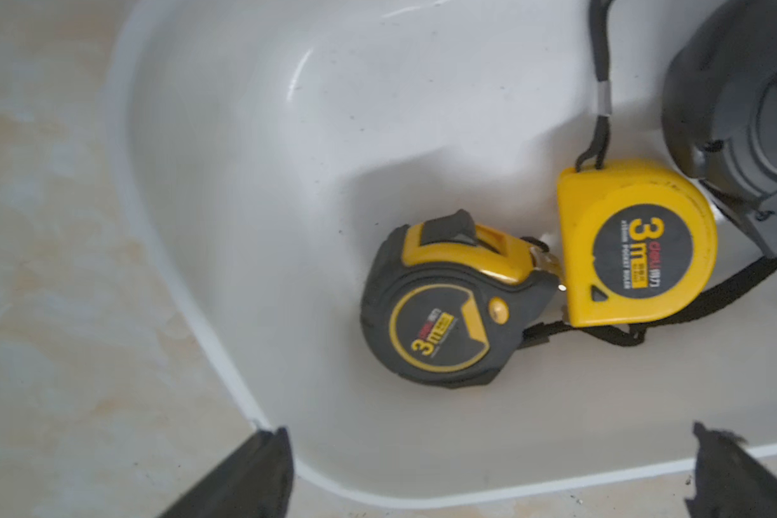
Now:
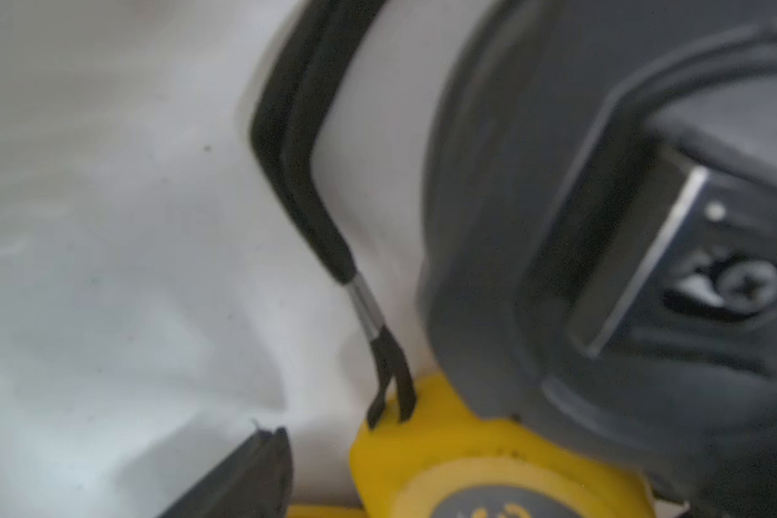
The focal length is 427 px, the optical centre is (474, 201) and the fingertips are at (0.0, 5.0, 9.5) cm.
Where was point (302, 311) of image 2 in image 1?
[547, 98]
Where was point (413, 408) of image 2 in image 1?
[601, 165]
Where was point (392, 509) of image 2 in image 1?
[585, 213]
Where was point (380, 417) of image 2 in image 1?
[583, 165]
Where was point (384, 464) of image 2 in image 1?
[586, 185]
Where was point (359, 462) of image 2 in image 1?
[566, 185]
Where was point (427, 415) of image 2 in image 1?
[616, 166]
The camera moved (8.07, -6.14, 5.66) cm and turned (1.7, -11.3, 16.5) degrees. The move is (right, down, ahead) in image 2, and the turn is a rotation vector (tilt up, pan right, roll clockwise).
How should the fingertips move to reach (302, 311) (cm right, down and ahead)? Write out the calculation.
In image 1: (547, 98)
Lens distortion: small
With the camera's turn undone = (547, 98) rotated by (-1.7, 11.3, -16.5) degrees = (603, 77)
Disparity in x = 603 − 302 = 301 px
Pixels from centre = 603 − 474 = 129 px
Depth = (focal length × move right − pixels from centre × move ahead) ÷ disparity = (427 × 8.07 − 129 × 5.66) ÷ 301 = (3445.89 − 730.14) ÷ 301 = 2715.75 ÷ 301 = 9.0 cm
Right of the camera = (x − centre x) × depth ÷ focal length = (302 − 474) × 9.0 ÷ 427 = -3.6 cm
Down from the camera = (y − centre y) × depth ÷ focal length = (311 − 201) × 9.0 ÷ 427 = 2.3 cm
Offset = (right, down, depth) − fingertips = (-3.6, 2.3, 9.0) − (0.0, 5.0, 9.5) = (-3.6, -2.7, -0.5) cm
Between the fingers? no
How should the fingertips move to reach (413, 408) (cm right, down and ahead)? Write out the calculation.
In image 1: (601, 165)
Lens distortion: small
With the camera's turn undone = (601, 165) rotated by (-1.7, 11.3, -16.5) degrees = (682, 125)
Disparity in y = 125 − 408 = -283 px
Pixels from centre = 125 − 201 = -76 px
Depth = (focal length × move down − pixels from centre × move ahead) ÷ disparity = (427 × (-6.14) − (-76) × 5.66) ÷ (-283) = (-2621.78 − (-430.16)) ÷ (-283) = -2191.62 ÷ (-283) = 7.7 cm
Right of the camera ≈ -1.1 cm
Down from the camera ≈ 3.5 cm
Offset = (right, down, depth) − fingertips = (-1.1, 3.5, 7.7) − (0.0, 5.0, 9.5) = (-1.1, -1.5, -1.8) cm
Between the fingers? no
